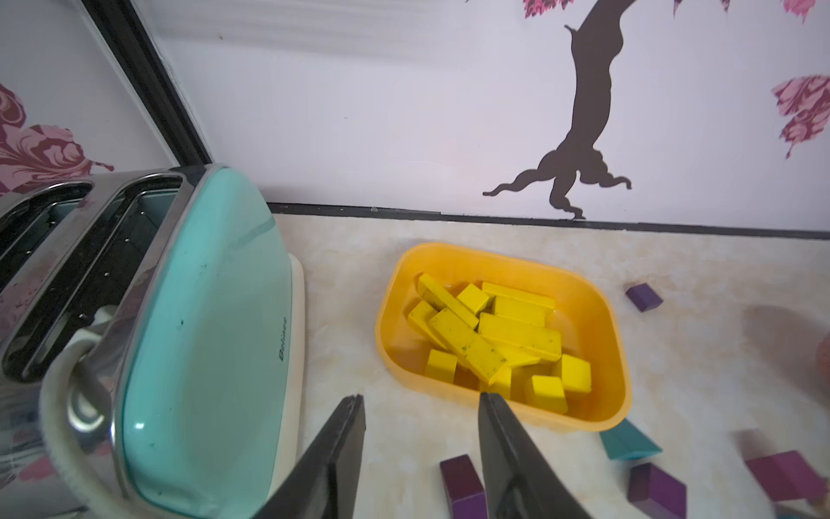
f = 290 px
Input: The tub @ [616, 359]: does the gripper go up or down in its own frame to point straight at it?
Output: To aim directly at the tub @ [616, 359], the end effector must shift, in its own frame, down.
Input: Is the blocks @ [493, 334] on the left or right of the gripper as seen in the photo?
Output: Pretty sure it's right.
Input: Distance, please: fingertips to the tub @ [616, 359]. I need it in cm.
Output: Distance is 27.8 cm.
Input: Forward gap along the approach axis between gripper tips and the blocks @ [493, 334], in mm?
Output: Roughly 189 mm ahead of the tips.
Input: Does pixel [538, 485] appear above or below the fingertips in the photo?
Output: In the photo, pixel [538, 485] is below the fingertips.
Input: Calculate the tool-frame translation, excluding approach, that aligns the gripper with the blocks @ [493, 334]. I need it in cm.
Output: The gripper should go 8.5 cm right and 14.1 cm down.
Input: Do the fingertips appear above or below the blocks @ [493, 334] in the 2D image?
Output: The fingertips appear below the blocks @ [493, 334] in the 2D image.
